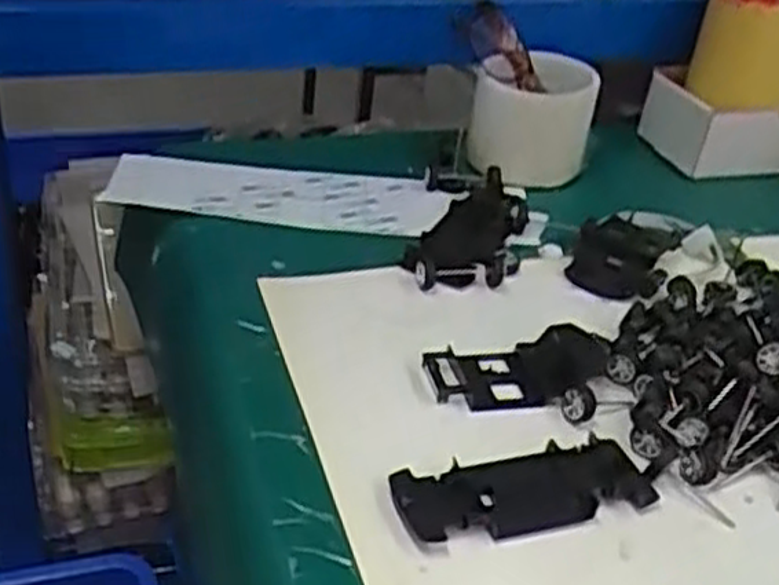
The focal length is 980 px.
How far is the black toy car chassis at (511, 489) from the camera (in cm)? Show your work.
Edges: (398, 516), (668, 463)
Physical size ≈ 13.2 cm
Apparent size = √((668 − 398)² + (516 − 463)²) = 275 px
Depth = focal length × physical size / apparent size = 980 × 13.2 / 275 = 47.0 cm
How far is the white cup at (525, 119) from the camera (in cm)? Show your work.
Edges: (533, 50), (533, 188)
Physical size ≈ 10.2 cm
Apparent size = 188 − 50 = 138 px
Depth = focal length × physical size / apparent size = 980 × 10.2 / 138 = 72.4 cm
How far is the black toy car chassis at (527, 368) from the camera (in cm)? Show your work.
Edges: (434, 390), (609, 352)
Physical size ≈ 9.9 cm
Apparent size = √((609 − 434)² + (390 − 352)²) = 179 px
Depth = focal length × physical size / apparent size = 980 × 9.9 / 179 = 54.2 cm
